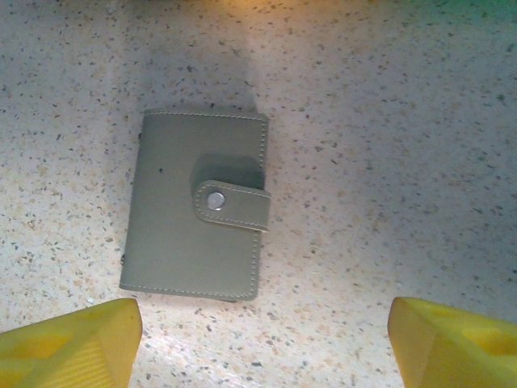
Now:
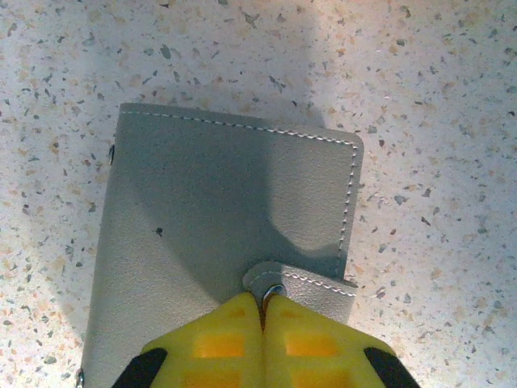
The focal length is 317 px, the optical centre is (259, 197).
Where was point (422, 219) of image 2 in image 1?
[332, 160]
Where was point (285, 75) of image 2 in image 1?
[253, 80]
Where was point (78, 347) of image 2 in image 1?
[125, 232]
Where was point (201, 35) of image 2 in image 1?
[209, 60]
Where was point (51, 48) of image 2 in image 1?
[129, 67]
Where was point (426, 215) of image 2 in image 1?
[334, 158]
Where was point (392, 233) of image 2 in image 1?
[313, 168]
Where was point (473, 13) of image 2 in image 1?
[359, 47]
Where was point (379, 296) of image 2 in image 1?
[306, 206]
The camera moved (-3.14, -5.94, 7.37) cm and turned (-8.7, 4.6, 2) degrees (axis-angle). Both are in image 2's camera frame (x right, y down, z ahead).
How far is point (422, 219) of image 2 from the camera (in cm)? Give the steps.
In image 1: (332, 160)
Lens distortion: small
Without the rotation = (332, 160) rotated by (8.7, -4.6, -2) degrees = (305, 109)
Disparity in x = 305 − 422 = -117 px
Pixels from centre = 305 − 259 = 46 px
Depth = (focal length × move right − pixels from centre × move ahead) ÷ disparity = (317 × (-3.14) − 46 × 7.37) ÷ (-117) = (-995.38 − 339.02) ÷ (-117) = -1334.4 ÷ (-117) = 11.4 cm
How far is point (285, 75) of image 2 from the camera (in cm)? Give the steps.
In image 1: (253, 80)
Lens distortion: small
Without the rotation = (253, 80) rotated by (8.7, -4.6, -2) degrees = (221, 22)
Disparity in x = 221 − 285 = -64 px
Pixels from centre = 221 − 259 = -38 px
Depth = (focal length × move right − pixels from centre × move ahead) ÷ disparity = (317 × (-3.14) − (-38) × 7.37) ÷ (-64) = (-995.38 − (-280.06)) ÷ (-64) = -715.32 ÷ (-64) = 11.2 cm
